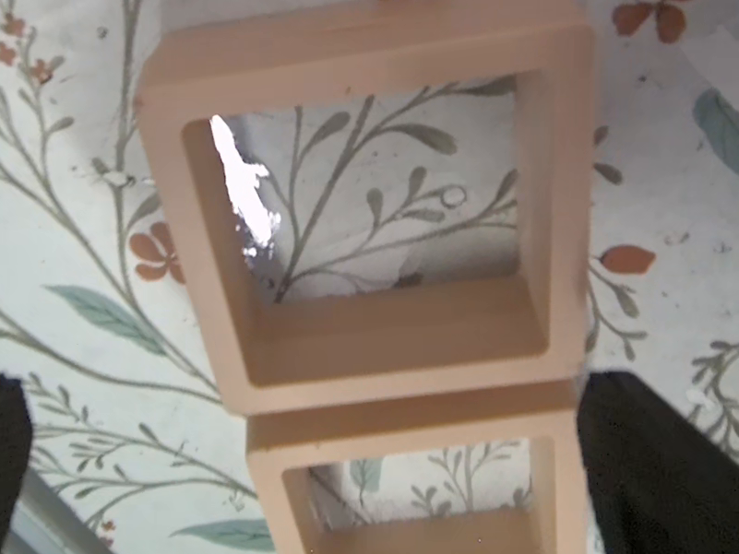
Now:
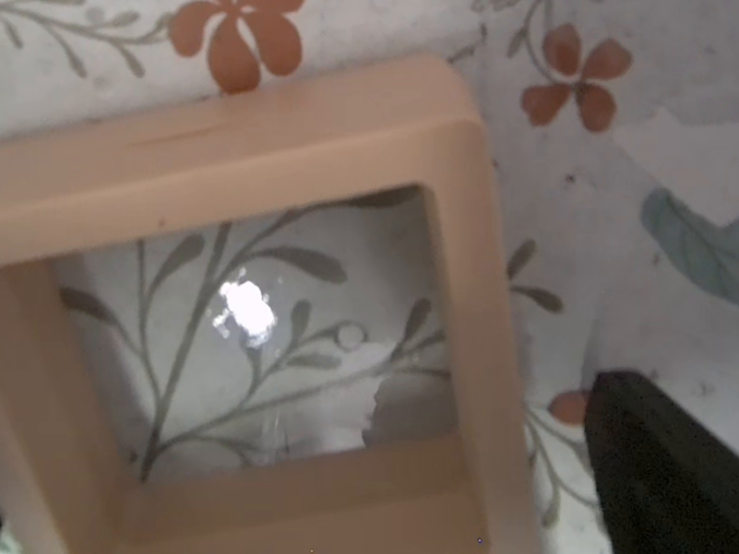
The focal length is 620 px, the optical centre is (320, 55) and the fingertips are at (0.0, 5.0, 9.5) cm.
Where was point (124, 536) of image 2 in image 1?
[262, 337]
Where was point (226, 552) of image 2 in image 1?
[353, 347]
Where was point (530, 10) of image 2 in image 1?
out of view
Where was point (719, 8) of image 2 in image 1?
out of view
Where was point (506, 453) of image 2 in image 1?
[570, 282]
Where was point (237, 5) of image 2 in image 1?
out of view
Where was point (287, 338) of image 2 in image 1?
[404, 196]
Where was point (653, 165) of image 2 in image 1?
[708, 71]
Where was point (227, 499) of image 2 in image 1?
[346, 313]
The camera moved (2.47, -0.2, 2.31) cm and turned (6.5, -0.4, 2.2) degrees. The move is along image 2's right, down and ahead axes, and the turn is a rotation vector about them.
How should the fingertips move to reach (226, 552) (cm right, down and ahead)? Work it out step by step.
In image 1: (353, 347)
Lens distortion: small
Without the rotation = (353, 347) rotated by (-6.5, 0.4, -2.2) degrees = (373, 437)
Disparity in x = 373 - 226 = 147 px
Pixels from centre = 373 - 320 = 53 px
Depth = (focal length × move right - pixels from centre × move ahead) / disparity = (620 × 2.47 - 53 × 2.31) / 147 = (1531.4 - 122.43) / 147 = 1408.97 / 147 = 9.6 cm
Right of the camera ≈ -1.4 cm
Down from the camera ≈ 7.2 cm
From the fingertips = (right, down, depth) - fingertips = (-1.4, 7.2, 9.6) - (0.0, 5.0, 9.5) = (-1.4, 2.2, 0.1) cm
If I closed now, would that point be between the fingertips? no
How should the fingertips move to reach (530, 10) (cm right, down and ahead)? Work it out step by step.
In image 1: out of view, so can't triangulate
Depth ≈ 8.3 cm
Right of the camera = (x - centre x) × depth / focal length = (530 - 320) × 8.3 / 620 = 2.8 cm
Down from the camera = (y - centre y) × depth / focal length = (10 - 55) × 8.3 / 620 = -0.6 cm
From the fingertips = (right, down, depth) - fingertips = (2.8, -0.6, 8.3) - (0.0, 5.0, 9.5) = (2.8, -5.6, -1.2) cm
If I closed now, would that point be between the fingertips? no
